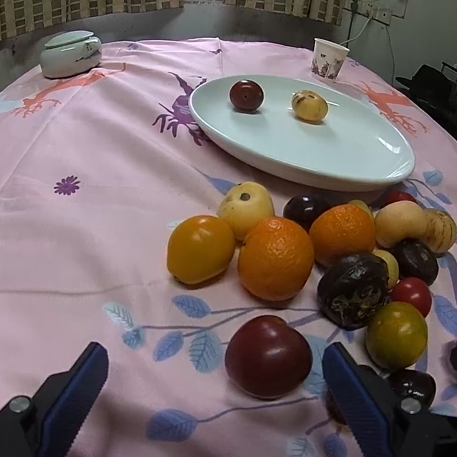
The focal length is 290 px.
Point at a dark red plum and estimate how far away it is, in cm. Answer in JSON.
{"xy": [268, 358], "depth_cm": 11.9}
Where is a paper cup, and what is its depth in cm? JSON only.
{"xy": [329, 58], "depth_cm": 42.3}
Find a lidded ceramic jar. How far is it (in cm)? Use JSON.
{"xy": [71, 54], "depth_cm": 41.2}
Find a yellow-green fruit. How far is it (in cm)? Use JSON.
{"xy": [397, 336], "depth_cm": 12.7}
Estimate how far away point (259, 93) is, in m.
0.297
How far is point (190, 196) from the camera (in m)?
0.225
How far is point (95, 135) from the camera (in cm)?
28.1
